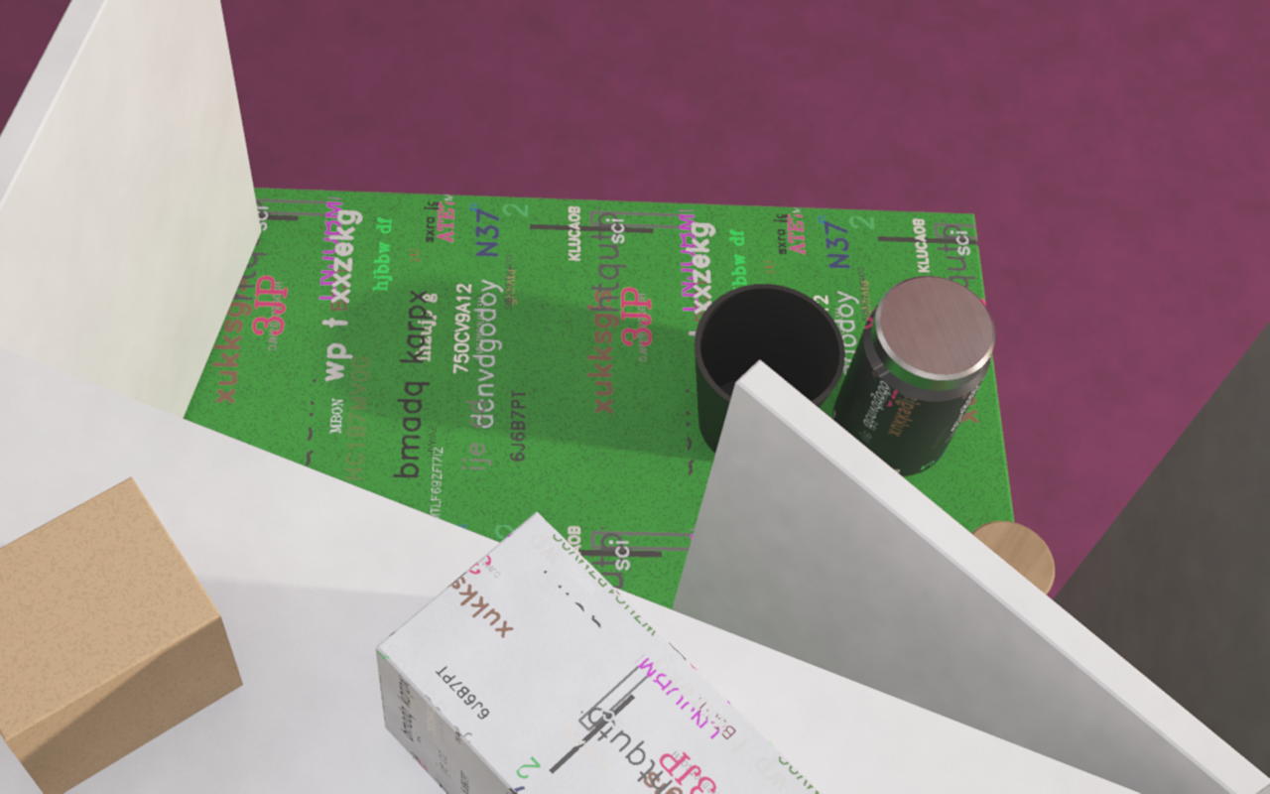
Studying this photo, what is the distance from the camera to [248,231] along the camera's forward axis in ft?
3.341

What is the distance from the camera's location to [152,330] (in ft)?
2.922

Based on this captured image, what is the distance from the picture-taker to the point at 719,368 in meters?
1.003

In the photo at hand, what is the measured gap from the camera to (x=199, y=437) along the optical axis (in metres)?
0.635

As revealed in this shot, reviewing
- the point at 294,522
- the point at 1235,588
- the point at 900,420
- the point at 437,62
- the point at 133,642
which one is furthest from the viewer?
the point at 437,62

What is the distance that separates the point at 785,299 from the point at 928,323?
0.085 meters

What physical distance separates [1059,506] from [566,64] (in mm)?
774

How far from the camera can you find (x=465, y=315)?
1032 millimetres

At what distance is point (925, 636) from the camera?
69.2 cm

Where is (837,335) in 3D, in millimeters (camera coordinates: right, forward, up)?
(109, 947, 33)

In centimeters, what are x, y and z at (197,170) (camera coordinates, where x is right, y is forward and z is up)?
(-22.3, 89.9, 11.6)

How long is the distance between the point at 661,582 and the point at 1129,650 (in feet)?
2.226

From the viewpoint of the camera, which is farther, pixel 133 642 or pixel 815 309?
pixel 815 309

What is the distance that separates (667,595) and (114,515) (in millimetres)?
454

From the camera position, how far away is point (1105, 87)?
7.053 feet

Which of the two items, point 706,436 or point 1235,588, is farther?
point 1235,588

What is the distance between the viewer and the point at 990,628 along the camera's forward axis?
2.133ft
